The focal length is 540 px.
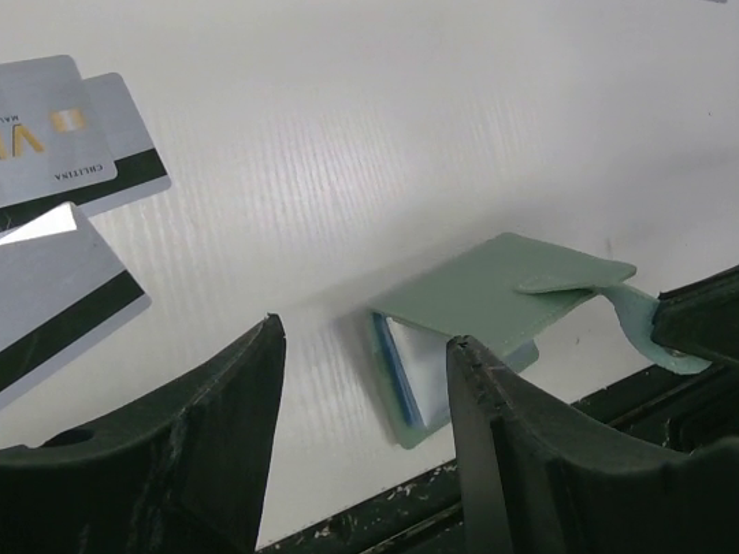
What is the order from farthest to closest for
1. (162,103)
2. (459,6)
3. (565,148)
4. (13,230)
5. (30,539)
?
(565,148), (459,6), (162,103), (13,230), (30,539)

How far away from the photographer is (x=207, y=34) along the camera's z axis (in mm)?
250

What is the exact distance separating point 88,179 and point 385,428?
18.0cm

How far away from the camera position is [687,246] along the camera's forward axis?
1.253 ft

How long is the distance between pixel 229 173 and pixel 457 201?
126mm

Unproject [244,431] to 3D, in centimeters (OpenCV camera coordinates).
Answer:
(-2.6, 3.2, 11.1)

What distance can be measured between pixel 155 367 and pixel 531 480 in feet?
0.666

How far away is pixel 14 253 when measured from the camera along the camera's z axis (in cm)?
21.5

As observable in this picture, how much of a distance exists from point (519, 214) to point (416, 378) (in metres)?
0.117

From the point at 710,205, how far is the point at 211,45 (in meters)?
0.367

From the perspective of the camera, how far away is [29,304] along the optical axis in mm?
216

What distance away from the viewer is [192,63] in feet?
0.809

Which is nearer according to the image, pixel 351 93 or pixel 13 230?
pixel 13 230

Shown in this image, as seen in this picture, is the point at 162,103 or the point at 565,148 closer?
the point at 162,103

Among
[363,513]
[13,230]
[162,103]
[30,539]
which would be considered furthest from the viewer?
[363,513]

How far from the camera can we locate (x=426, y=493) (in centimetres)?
28.7

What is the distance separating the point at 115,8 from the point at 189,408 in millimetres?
214

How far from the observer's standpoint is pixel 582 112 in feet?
1.132

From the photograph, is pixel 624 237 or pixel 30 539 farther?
pixel 624 237

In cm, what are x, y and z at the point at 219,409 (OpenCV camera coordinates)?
(-2.6, 2.3, 9.5)

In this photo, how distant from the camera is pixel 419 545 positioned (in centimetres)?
28.2

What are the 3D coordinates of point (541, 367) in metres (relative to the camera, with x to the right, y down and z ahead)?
(0.104, 0.055, 0.320)

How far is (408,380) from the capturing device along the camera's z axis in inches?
11.11
